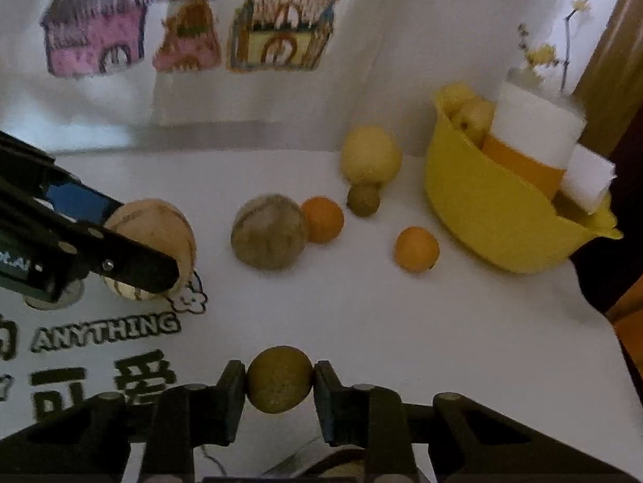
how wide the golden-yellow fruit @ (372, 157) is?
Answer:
0.054m
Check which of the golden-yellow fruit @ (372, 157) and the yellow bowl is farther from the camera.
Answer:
the golden-yellow fruit
